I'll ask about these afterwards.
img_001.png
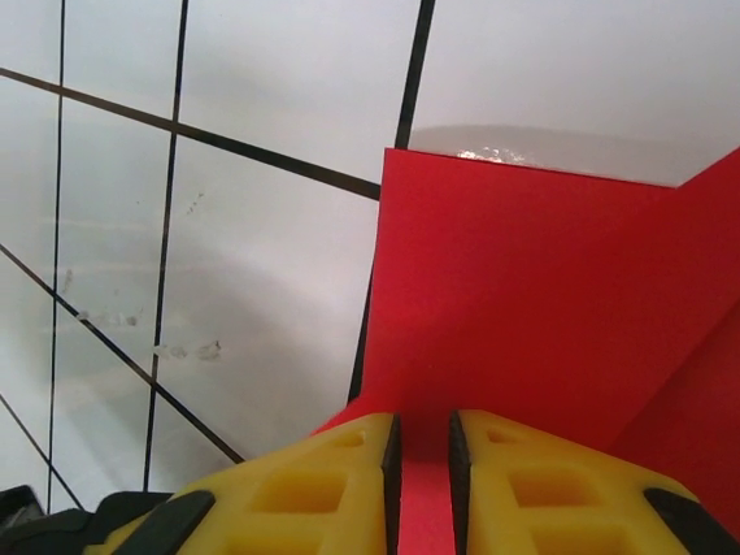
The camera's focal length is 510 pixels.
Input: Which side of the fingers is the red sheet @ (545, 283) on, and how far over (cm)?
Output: 2.3 centimetres to the right, roughly.
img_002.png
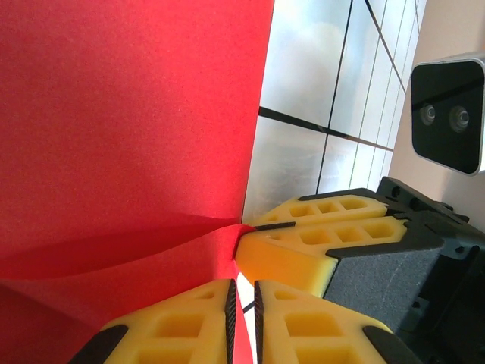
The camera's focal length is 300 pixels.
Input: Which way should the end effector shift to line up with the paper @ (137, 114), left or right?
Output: From what I can see, left.
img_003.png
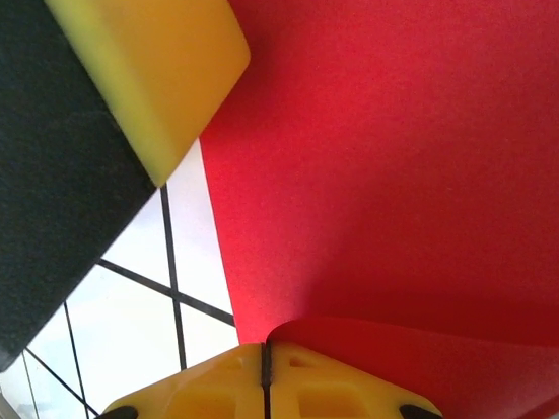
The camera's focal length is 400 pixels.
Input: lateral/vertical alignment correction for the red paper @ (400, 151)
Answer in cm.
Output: 2.5 centimetres to the right and 5.0 centimetres up, roughly.
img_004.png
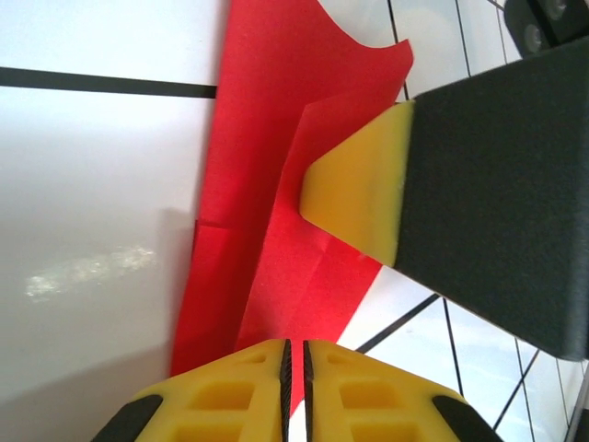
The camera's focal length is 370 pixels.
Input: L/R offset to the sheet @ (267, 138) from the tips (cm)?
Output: Just about 1.0 centimetres to the left.
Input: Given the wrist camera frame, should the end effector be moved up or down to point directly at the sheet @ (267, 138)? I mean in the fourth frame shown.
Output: Head up to aim at the sheet @ (267, 138).
